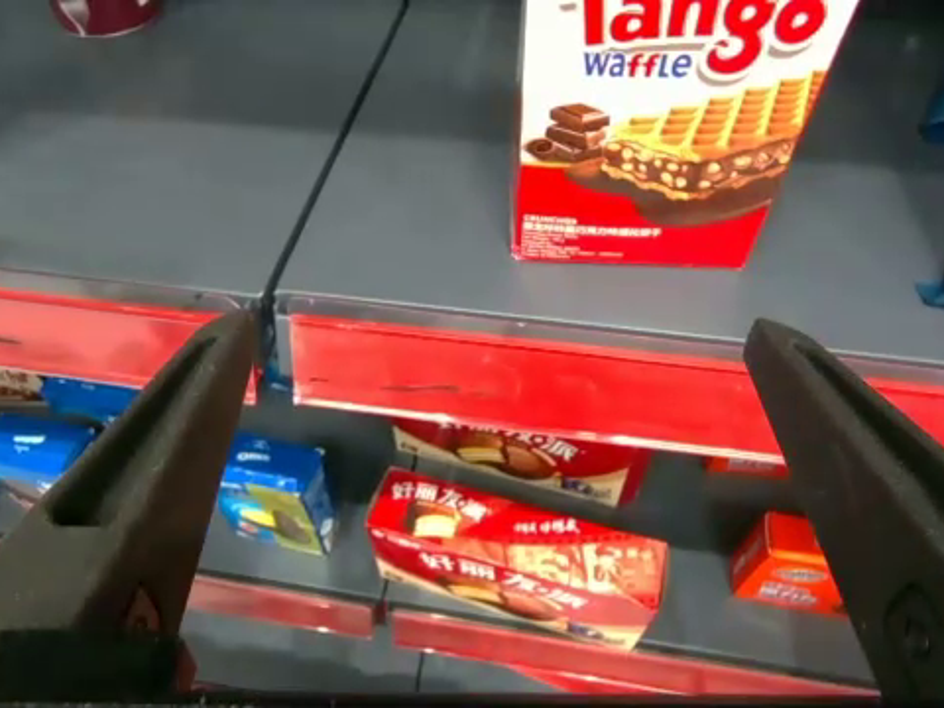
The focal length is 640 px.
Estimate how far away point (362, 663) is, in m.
0.881
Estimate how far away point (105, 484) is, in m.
0.082
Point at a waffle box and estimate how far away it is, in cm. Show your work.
Location: (669, 87)
Edge pixels: (519, 124), (798, 134)
Size in the image = √((798 - 519)² + (134 - 124)²) = 279 px
Physical size ≈ 9.7 cm
Depth = focal length · physical size / size in the image = 640 · 9.7 / 279 = 22.3 cm
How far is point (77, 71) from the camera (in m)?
0.395
